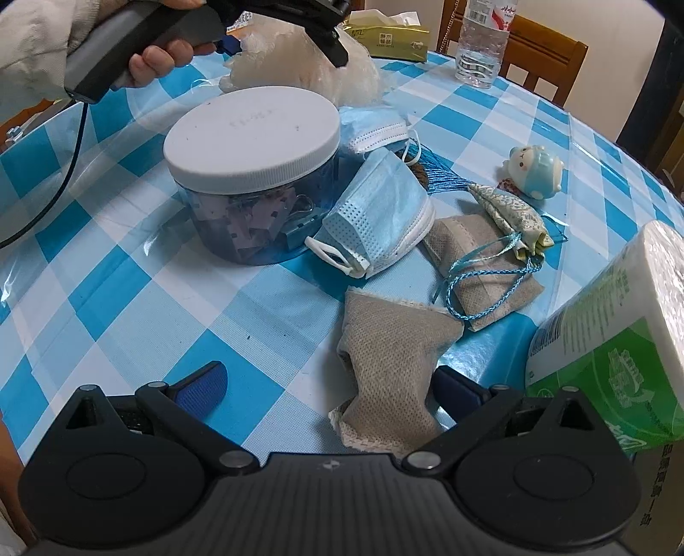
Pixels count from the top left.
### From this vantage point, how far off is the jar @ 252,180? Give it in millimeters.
about 132 millimeters

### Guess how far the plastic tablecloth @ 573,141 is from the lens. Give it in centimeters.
about 30.6 centimeters

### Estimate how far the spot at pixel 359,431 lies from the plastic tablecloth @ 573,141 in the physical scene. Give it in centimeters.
about 45.8 centimeters

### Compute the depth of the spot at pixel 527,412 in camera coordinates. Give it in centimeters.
about 7.6 centimeters

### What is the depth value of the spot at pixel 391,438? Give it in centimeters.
about 11.3 centimeters

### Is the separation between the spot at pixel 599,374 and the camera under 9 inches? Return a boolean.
true

